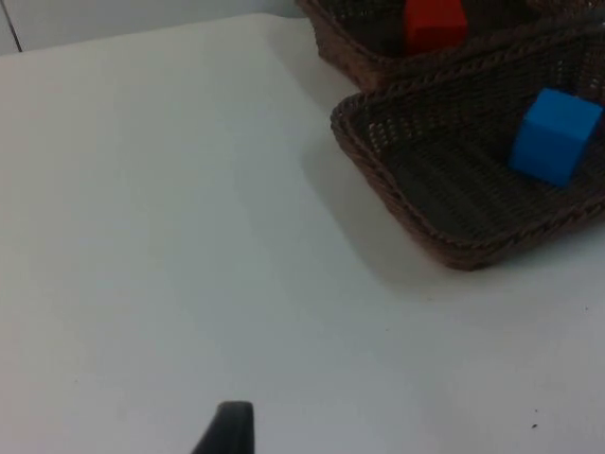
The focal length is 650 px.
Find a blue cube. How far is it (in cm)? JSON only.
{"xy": [558, 124], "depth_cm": 50.6}
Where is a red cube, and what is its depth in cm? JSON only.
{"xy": [437, 25], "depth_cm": 59.3}
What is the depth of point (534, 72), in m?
0.58
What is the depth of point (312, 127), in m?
0.62
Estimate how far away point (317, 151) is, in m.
0.60
